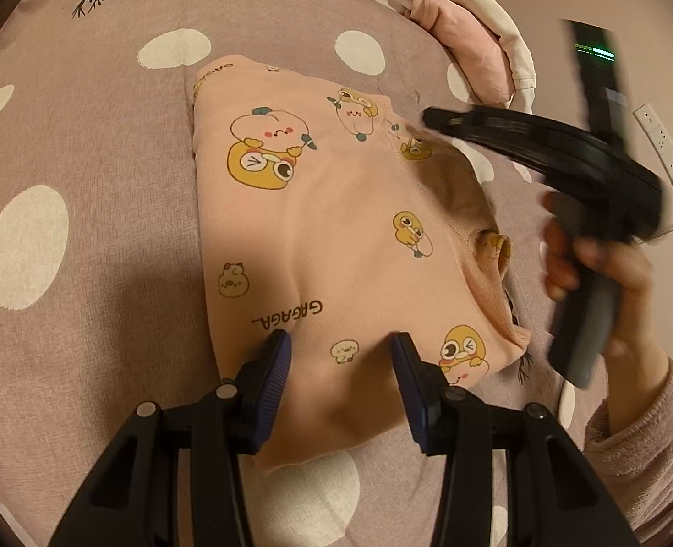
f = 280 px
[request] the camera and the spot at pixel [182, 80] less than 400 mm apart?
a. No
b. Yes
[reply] b
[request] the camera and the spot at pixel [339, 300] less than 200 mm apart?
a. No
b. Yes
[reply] b
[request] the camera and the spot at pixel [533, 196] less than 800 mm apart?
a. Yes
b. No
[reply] a
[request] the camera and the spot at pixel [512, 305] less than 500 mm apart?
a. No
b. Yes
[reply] b
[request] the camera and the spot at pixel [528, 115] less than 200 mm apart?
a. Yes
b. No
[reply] a
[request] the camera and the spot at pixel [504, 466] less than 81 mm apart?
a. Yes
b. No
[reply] b
